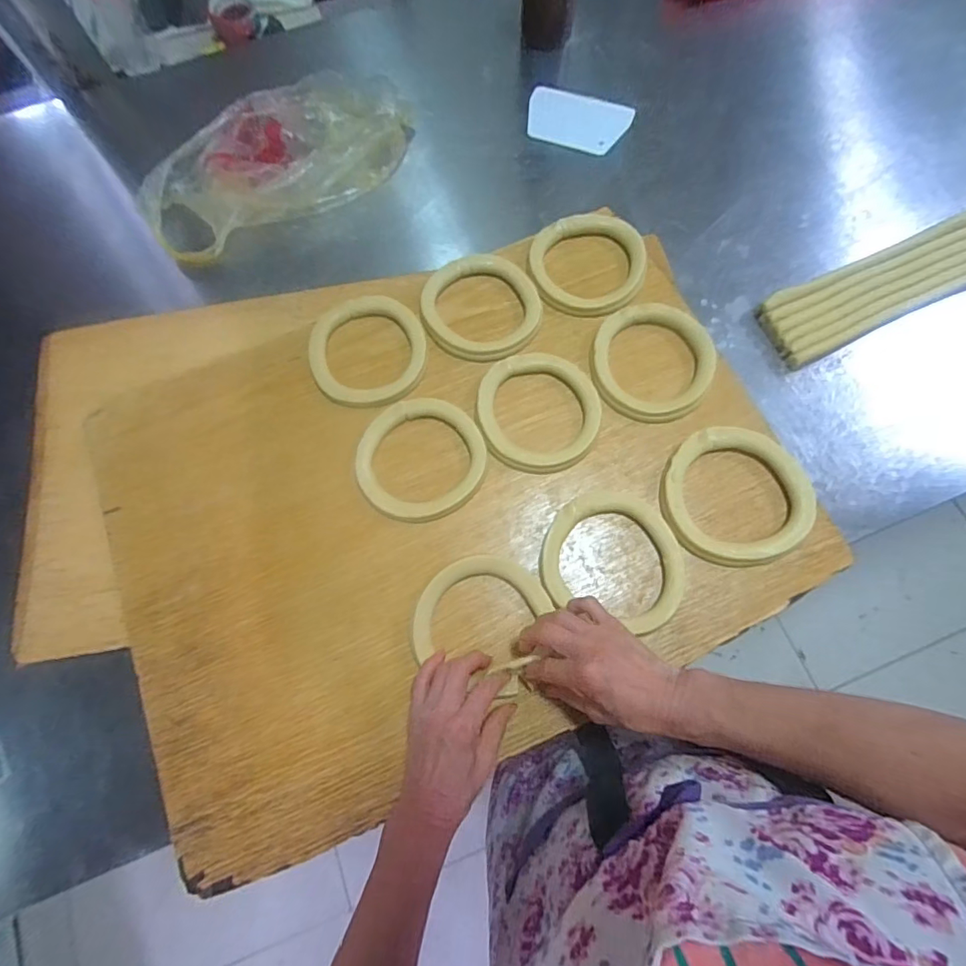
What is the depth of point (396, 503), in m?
0.546
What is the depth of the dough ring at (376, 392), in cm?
59.7
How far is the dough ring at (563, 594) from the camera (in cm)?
50.9
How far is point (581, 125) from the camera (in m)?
0.708
